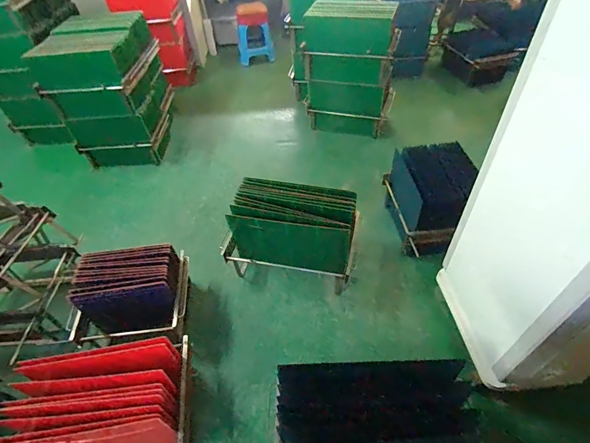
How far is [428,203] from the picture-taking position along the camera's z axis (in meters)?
1.94

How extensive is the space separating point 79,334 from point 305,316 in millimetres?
1096

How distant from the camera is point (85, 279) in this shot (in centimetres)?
164.5

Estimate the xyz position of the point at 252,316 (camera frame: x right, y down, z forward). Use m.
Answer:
(-0.231, 0.518, 1.860)

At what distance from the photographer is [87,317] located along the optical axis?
1.61 meters

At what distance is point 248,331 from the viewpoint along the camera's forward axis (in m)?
1.79

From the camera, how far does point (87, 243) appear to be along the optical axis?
7.623ft

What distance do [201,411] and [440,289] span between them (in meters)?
1.32

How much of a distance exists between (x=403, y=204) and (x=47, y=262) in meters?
2.29

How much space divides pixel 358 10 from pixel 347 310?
202.2cm

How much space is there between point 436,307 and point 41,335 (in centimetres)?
199.9

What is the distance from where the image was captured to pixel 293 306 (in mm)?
1898

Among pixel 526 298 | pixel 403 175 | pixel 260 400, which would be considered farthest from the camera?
pixel 403 175

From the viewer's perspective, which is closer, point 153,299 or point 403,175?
point 153,299

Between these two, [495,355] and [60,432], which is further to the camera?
[495,355]

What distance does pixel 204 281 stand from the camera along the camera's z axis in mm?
2008

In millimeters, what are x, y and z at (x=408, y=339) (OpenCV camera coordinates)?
(556, 581, 1679)

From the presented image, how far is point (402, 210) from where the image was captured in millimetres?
2071

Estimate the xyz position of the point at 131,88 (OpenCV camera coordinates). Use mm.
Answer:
(-1180, -955, 2521)

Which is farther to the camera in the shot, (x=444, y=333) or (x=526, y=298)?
(x=444, y=333)

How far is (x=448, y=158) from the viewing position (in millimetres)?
1923

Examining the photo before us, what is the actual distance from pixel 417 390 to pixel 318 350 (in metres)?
0.52

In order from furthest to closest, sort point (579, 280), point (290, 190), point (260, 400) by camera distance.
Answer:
point (290, 190), point (260, 400), point (579, 280)
